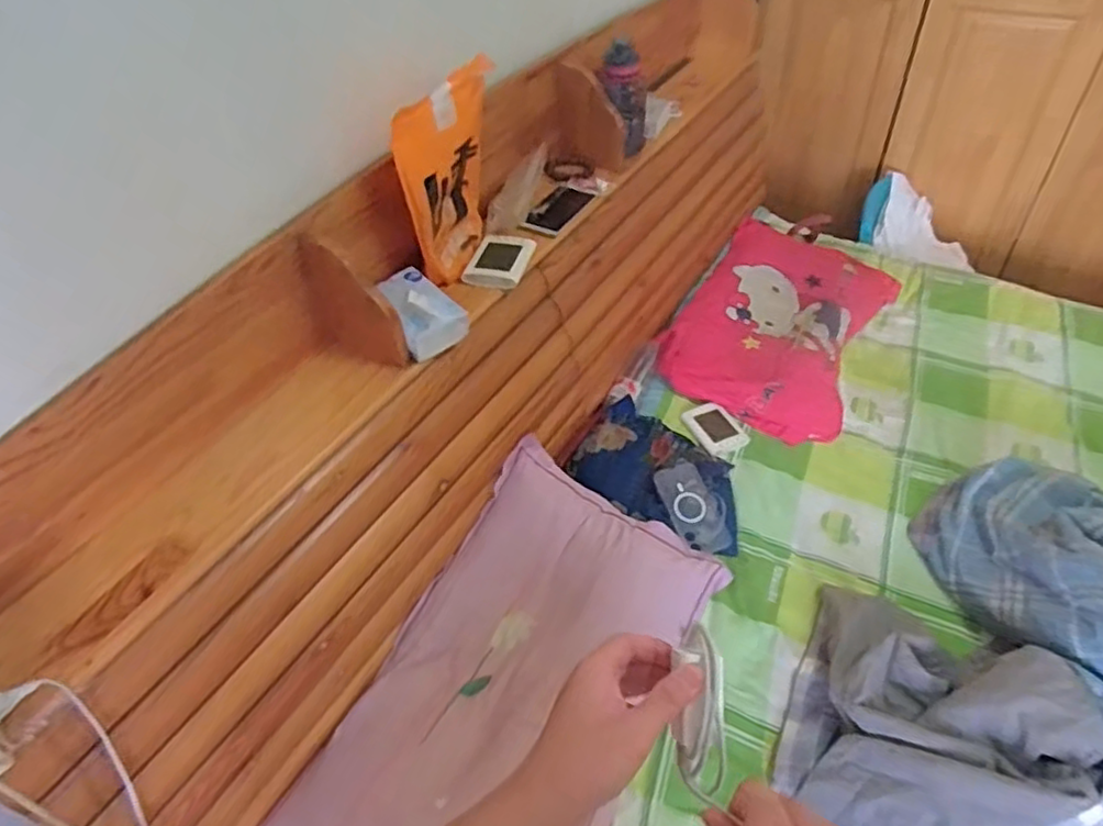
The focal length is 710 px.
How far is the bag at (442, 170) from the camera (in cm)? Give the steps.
Edge pixels: (458, 68), (445, 285)
Real size ≈ 33.0 cm
Apparent size = √((458 − 445)² + (285 − 68)²) = 217 px
Depth = focal length × real size ÷ apparent size = 710 × 33.0 ÷ 217 = 108.0 cm
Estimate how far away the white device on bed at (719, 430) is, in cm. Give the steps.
Edge pixels: (697, 405), (734, 454)
Real size ≈ 12.2 cm
Apparent size = √((734 − 697)² + (454 − 405)²) = 61 px
Depth = focal length × real size ÷ apparent size = 710 × 12.2 ÷ 61 = 142.0 cm
